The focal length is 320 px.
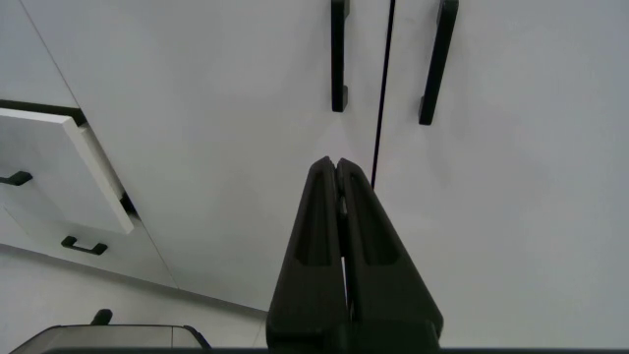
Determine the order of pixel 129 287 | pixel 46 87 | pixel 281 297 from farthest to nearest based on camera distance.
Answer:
pixel 129 287, pixel 46 87, pixel 281 297

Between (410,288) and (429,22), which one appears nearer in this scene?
(410,288)

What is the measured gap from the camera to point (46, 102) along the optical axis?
419 mm

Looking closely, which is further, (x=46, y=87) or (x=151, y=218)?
(x=151, y=218)

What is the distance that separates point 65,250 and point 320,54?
79.5 centimetres

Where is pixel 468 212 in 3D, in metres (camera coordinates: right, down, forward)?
(0.162, 0.033, 0.329)

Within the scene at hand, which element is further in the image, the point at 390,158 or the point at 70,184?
the point at 70,184

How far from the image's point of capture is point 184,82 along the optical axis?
0.334 meters

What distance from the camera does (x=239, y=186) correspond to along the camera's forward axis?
0.416 meters

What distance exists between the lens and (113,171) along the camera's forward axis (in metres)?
0.476

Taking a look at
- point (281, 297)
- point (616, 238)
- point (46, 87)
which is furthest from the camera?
point (46, 87)

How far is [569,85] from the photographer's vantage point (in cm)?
22.9

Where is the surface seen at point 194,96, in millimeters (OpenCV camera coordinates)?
(-129, -91, 342)

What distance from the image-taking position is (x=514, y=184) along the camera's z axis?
0.293m

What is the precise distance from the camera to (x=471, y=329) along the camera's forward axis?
1.506 ft

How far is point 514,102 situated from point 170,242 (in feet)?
1.817

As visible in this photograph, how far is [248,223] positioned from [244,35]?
0.267m

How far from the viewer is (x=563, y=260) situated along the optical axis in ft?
1.089

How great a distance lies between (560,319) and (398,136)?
0.325 m

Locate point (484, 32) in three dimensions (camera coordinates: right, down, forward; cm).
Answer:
(12.2, -10.6, 22.3)

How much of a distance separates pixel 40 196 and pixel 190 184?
361 millimetres

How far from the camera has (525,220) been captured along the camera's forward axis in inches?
12.38

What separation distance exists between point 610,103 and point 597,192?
0.086 metres
